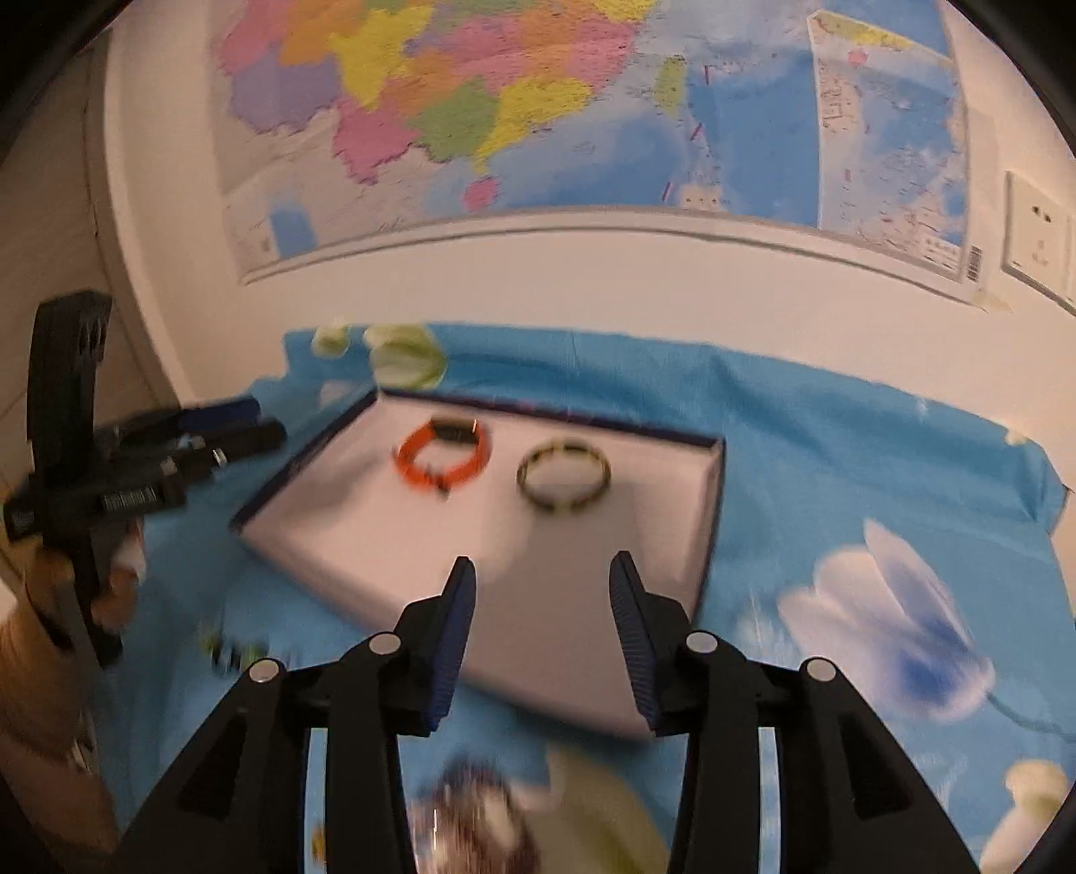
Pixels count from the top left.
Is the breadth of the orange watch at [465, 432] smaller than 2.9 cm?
No

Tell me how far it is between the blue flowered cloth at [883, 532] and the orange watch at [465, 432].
30 cm

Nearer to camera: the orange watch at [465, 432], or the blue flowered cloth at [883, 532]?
The blue flowered cloth

